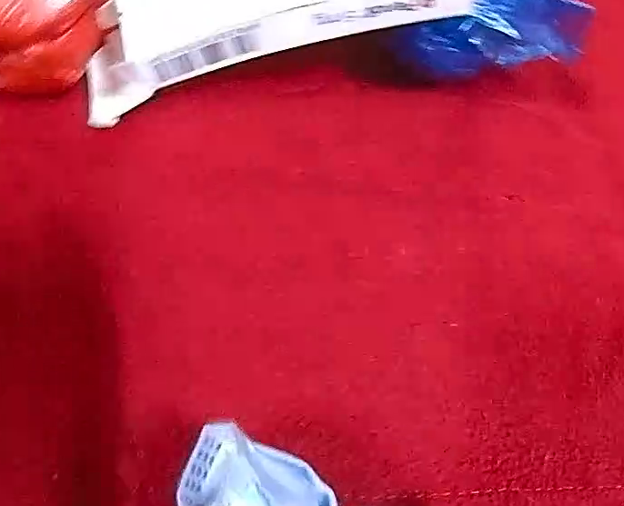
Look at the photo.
Less than 5cm between the lens and the spot at pixel (125,392)?
no

Quick one: depth of the spot at pixel (265,198)? Tell me briefly.
Maybe 15.6cm.

The spot at pixel (38,19) — depth? Tell me briefly.
The camera is 14.9cm from the spot at pixel (38,19).

How far away from the viewer does the spot at pixel (518,57) sit? Tell me briefly.
Its depth is about 19.7cm.

